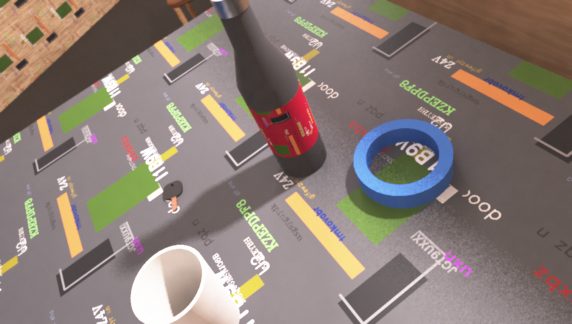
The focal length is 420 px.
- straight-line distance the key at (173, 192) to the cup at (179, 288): 17.4 centimeters
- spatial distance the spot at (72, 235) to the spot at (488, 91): 56.2 centimeters
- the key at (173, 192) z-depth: 55.5 centimeters
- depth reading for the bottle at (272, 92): 40.3 centimeters
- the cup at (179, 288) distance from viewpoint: 40.8 centimeters
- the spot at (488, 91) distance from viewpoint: 49.5 centimeters
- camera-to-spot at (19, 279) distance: 55.1 centimeters
